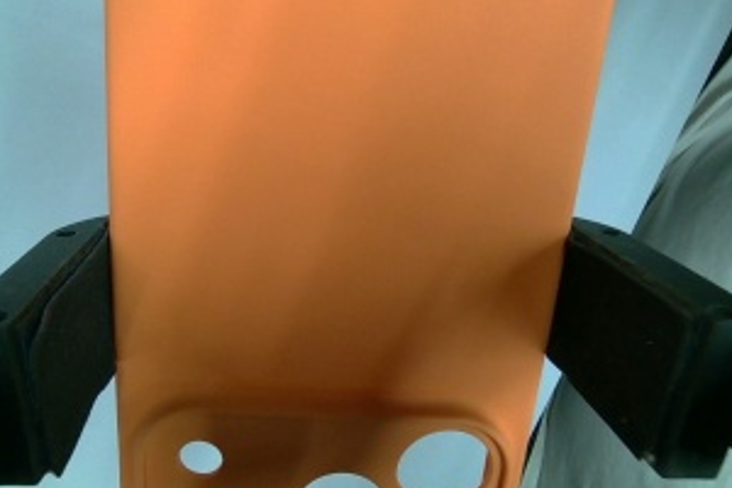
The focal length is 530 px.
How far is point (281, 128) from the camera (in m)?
0.076
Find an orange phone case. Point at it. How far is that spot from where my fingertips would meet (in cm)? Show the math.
Where the fingertips would meet: pixel (344, 256), depth ≈ 11.2 cm
Orange phone case: pixel (352, 93), depth ≈ 7.6 cm
Forward = object depth - fingertip depth = 7.6 - 11.2 = -3.6 cm
Right of the fingertips ≈ -0.2 cm
Down from the fingertips ≈ -2.4 cm
Total distance = √(forward² + right² + down²) = √((-3.6)² + (-0.2)² + (-2.4)²) = 4.3 cm
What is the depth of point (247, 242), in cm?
8.1
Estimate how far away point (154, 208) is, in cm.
8.0
